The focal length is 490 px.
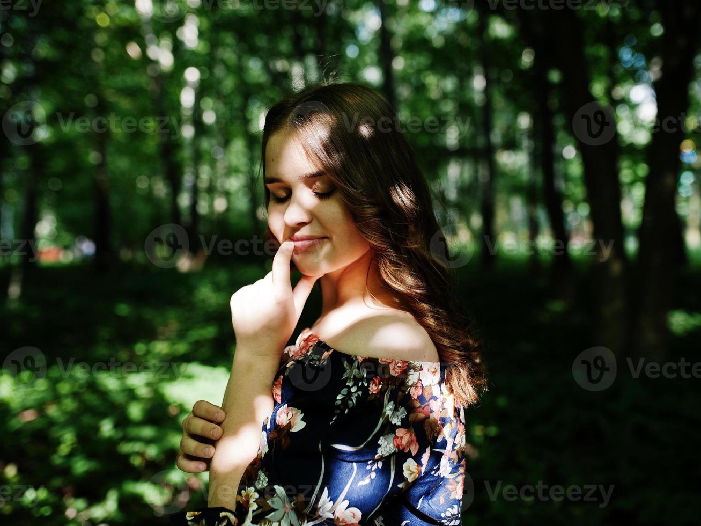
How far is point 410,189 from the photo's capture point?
4.70ft

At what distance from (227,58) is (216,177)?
6.37 metres

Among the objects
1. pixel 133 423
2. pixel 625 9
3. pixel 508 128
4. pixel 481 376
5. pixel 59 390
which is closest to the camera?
pixel 481 376

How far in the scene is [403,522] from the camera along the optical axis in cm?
123

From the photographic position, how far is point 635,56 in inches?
443

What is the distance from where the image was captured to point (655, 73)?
34.3 feet

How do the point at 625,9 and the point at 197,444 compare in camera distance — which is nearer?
the point at 197,444

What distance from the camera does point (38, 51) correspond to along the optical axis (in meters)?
11.8

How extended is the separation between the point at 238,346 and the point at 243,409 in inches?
5.9

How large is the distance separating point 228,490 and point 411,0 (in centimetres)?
1787

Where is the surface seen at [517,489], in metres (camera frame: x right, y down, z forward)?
(1.36, 1.84, 4.00)

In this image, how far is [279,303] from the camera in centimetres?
118

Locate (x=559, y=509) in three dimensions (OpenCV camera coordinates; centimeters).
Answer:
(159, 188, 376)

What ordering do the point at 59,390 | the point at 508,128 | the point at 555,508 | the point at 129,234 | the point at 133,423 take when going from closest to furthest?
1. the point at 555,508
2. the point at 133,423
3. the point at 59,390
4. the point at 508,128
5. the point at 129,234

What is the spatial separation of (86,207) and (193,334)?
2441 cm

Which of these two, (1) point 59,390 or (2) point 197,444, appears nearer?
(2) point 197,444

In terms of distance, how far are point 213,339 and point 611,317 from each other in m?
6.06

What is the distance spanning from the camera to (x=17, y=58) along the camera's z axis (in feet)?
32.8

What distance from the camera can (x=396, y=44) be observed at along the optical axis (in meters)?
18.5

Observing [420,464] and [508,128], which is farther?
[508,128]

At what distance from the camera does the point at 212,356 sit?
286 inches

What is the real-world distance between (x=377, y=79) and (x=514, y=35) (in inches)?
354

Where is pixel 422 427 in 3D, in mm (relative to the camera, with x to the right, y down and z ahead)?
(176, 402, 1204)
